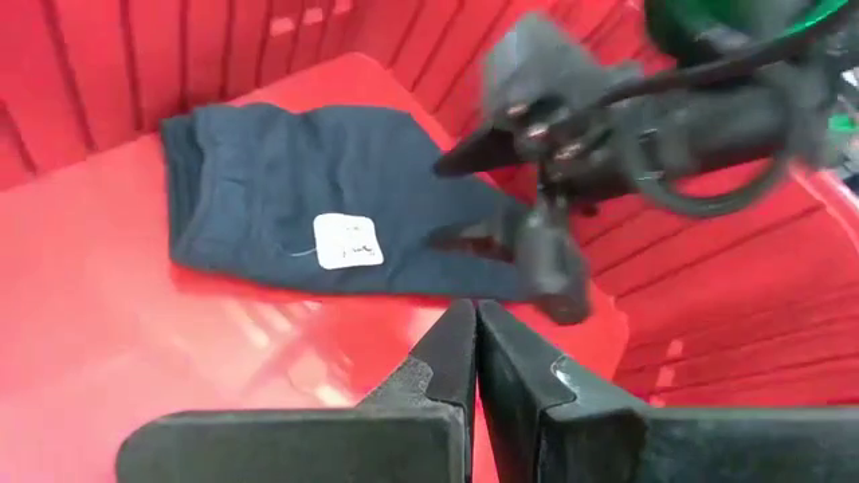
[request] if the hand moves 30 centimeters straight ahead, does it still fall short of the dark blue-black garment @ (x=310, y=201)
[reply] Nope.
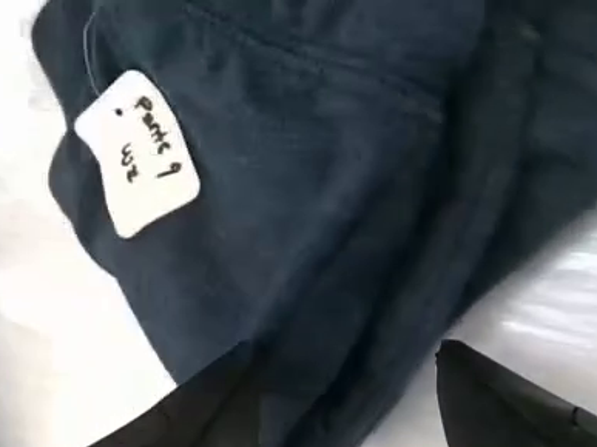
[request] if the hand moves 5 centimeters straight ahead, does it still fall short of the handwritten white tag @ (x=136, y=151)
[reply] Yep.
